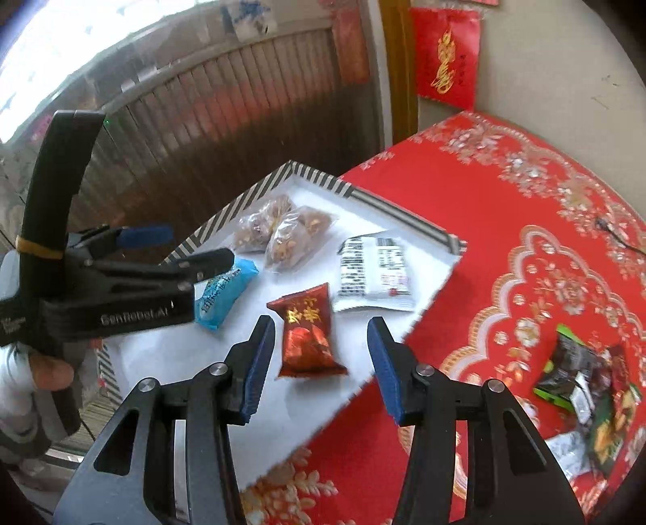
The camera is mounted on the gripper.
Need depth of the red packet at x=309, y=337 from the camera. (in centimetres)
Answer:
16.6 cm
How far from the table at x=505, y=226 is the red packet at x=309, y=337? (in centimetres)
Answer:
23.6 cm
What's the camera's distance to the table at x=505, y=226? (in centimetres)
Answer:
21.7 cm
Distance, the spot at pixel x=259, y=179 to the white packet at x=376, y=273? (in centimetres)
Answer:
35.5 cm
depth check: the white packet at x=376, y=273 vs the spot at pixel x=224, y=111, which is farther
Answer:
The spot at pixel x=224, y=111
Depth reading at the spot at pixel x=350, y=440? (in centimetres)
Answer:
14.3 cm
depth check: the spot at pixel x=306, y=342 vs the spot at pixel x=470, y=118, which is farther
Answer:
The spot at pixel x=470, y=118
